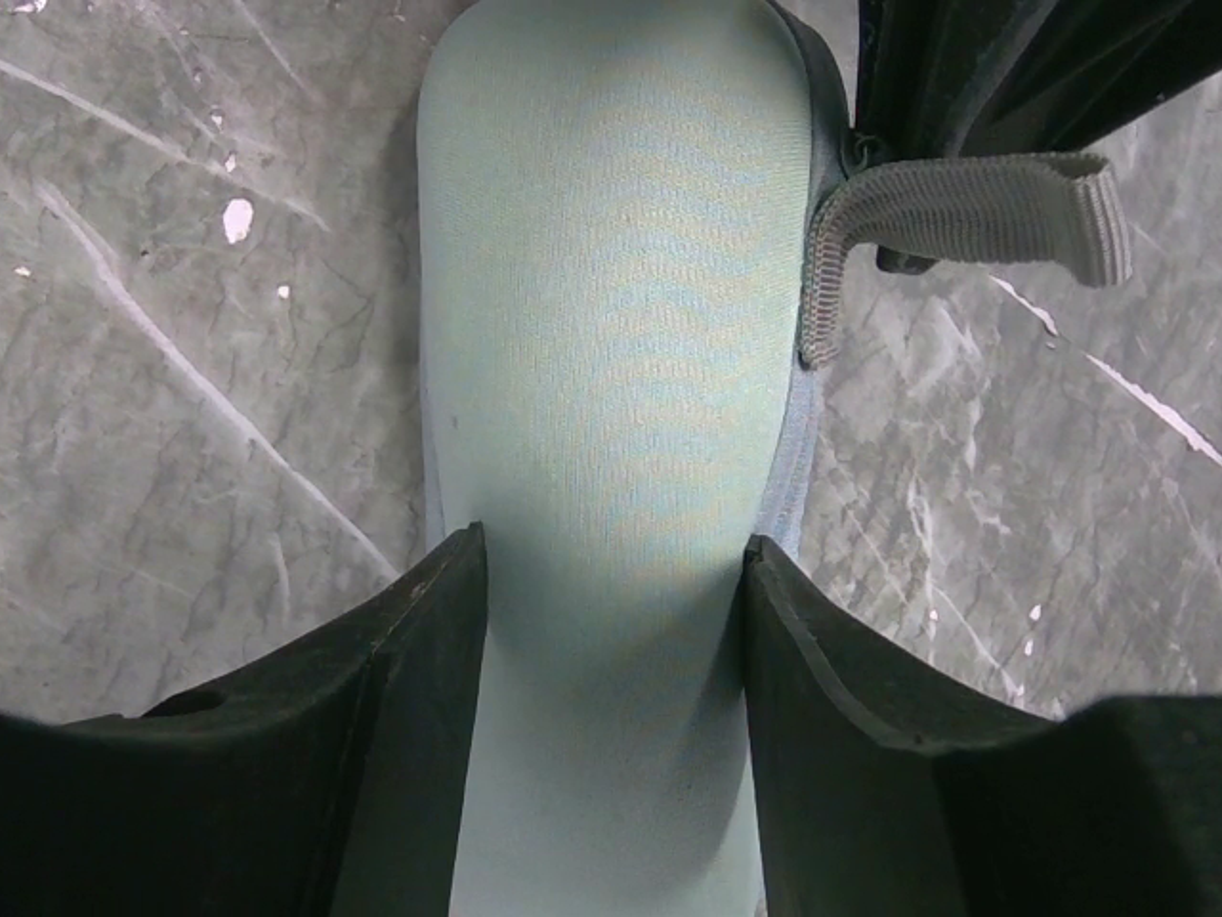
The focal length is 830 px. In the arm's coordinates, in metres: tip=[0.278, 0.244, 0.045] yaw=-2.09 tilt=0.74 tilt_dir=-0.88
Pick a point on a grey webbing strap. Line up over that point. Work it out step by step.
Grey webbing strap: pixel (1003, 209)
Going straight down, the gripper lands at: (613, 558)
Gap right in the picture ~ 0.046 m
Gap up in the picture ~ 0.059 m
Picture right, in the arm's axes = (cos(yaw), sin(yaw)) = (cos(-2.09), sin(-2.09)) = (-0.496, -0.868)
Picture up, in the arm's axes = (-sin(yaw), cos(yaw)) = (0.868, -0.496)
Move = gap right * picture right + gap up * picture up = 0.046 * (-0.496, -0.868) + 0.059 * (0.868, -0.496) = (0.028, -0.069) m
Target = tip + move = (0.278, 0.244) + (0.028, -0.069) = (0.306, 0.175) m
Length of the move = sqrt(0.028**2 + (-0.069)**2) = 0.074 m
Lined up before the move (within 0.02 m)? 0.074 >= 0.02, so no
